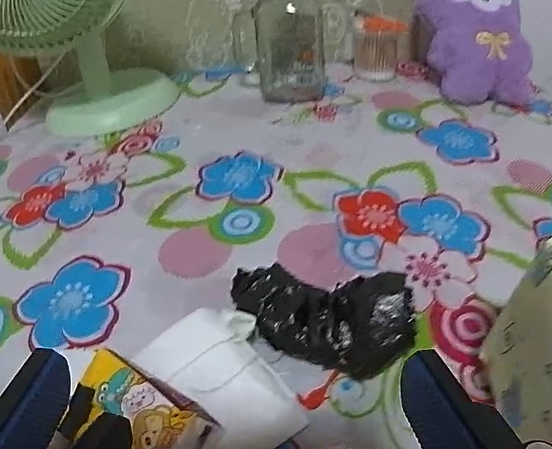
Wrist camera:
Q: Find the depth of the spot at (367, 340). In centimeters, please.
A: 23.1 cm
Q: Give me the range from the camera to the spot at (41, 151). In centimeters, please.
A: 48.3 cm
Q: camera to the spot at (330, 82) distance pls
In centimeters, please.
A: 57.1 cm
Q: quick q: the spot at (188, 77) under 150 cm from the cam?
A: yes
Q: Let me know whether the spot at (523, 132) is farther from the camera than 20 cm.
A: yes
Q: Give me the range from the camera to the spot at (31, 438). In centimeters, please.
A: 8.2 cm
